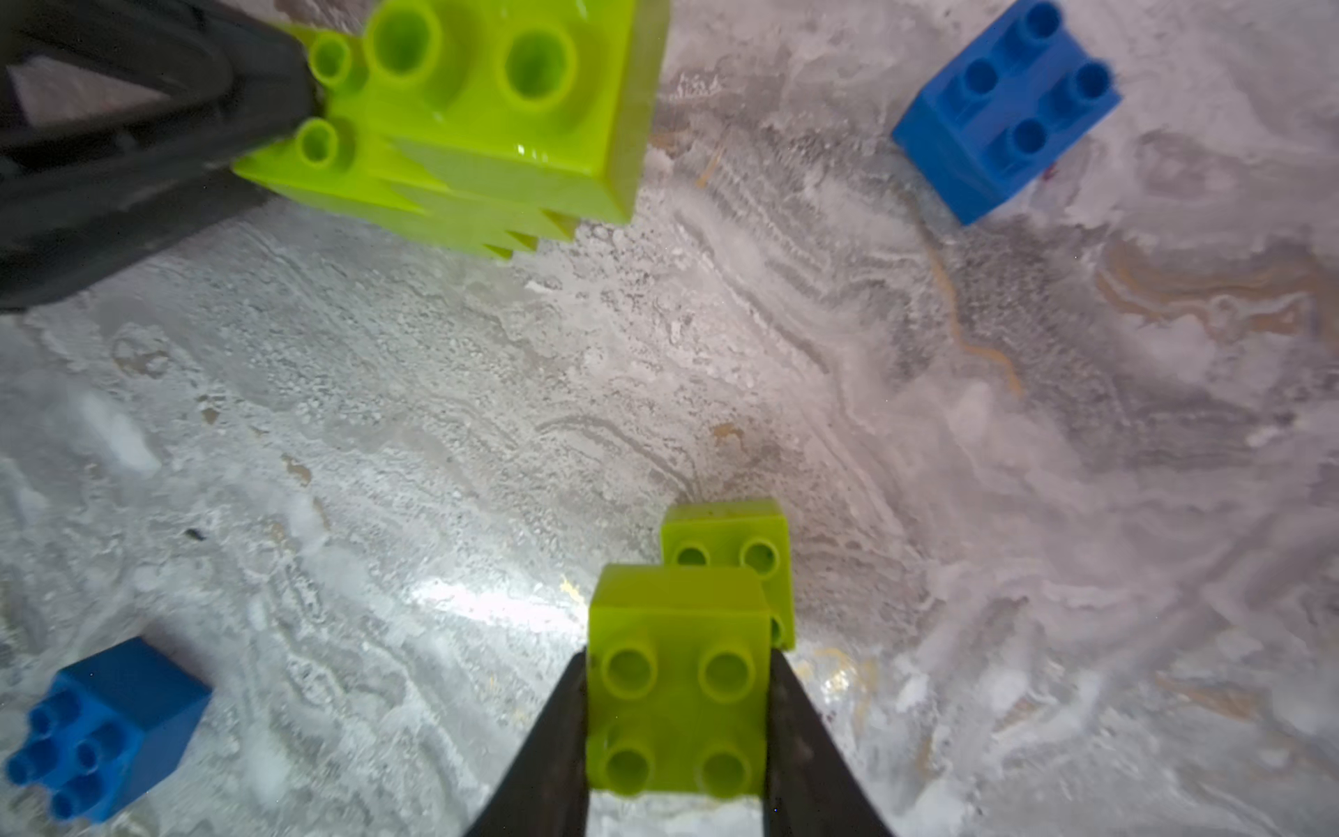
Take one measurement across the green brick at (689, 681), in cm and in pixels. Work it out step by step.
Real size ≈ 3.1 cm
Endpoints: (587, 679), (768, 683)
Size in pixels = √((768 - 587)² + (683 - 679)²) = 181 px
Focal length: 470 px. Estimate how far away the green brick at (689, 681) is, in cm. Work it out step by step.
Depth = focal length · real size / size in pixels = 470 · 3.1 / 181 = 8.0 cm
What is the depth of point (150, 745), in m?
0.14
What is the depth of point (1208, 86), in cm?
12.0
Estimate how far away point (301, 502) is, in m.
0.15
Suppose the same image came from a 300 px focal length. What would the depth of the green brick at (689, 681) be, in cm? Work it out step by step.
Depth = focal length · real size / size in pixels = 300 · 3.1 / 181 = 5.1 cm
